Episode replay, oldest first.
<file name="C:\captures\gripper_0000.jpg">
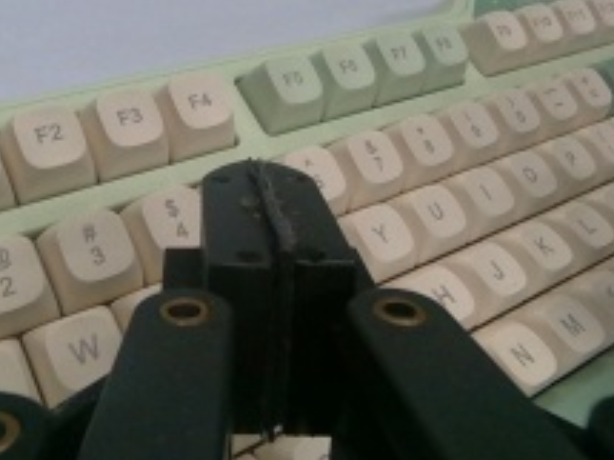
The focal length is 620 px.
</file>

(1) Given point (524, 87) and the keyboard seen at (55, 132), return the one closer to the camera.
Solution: the keyboard seen at (55, 132)
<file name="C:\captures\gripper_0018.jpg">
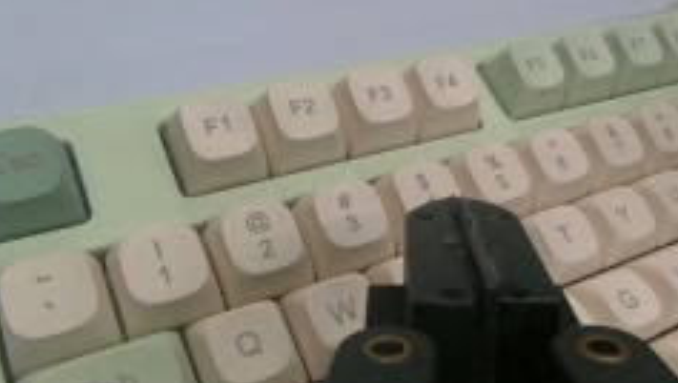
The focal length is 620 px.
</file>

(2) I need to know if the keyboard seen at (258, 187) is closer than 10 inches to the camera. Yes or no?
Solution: yes
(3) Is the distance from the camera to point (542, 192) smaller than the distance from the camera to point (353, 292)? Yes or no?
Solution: no
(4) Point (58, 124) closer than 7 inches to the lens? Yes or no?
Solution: yes
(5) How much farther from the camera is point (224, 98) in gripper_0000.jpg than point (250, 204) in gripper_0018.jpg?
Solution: 1.0 inches
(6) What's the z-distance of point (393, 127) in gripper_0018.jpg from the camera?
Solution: 5.7 inches
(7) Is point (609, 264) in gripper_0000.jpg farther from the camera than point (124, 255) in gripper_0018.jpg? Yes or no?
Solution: yes
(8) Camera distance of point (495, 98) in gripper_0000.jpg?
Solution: 7.5 inches
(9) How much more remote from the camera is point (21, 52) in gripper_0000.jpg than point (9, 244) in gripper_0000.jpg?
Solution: 2.9 inches
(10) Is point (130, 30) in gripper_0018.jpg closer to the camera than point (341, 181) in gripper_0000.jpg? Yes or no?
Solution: no
